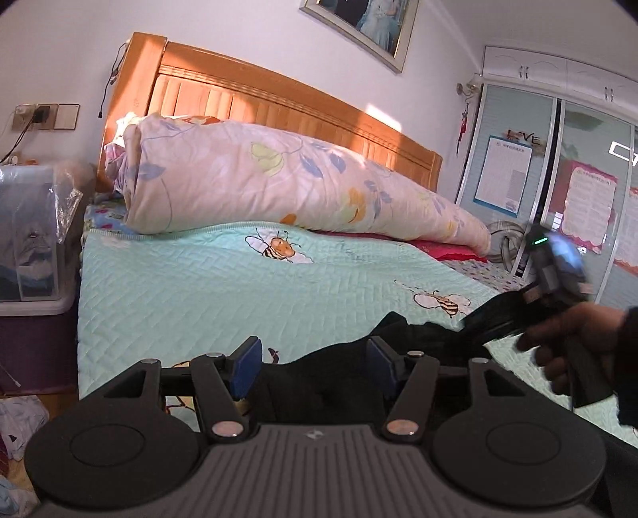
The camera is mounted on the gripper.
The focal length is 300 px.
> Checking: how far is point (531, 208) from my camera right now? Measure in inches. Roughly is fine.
72 inches
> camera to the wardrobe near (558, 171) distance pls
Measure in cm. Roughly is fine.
161 centimetres
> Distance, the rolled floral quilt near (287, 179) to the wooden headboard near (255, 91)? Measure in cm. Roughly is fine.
52 centimetres
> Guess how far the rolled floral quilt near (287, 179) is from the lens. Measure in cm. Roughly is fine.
56 centimetres
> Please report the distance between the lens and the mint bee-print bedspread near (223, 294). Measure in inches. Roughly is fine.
14 inches
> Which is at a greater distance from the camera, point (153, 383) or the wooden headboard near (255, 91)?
the wooden headboard near (255, 91)
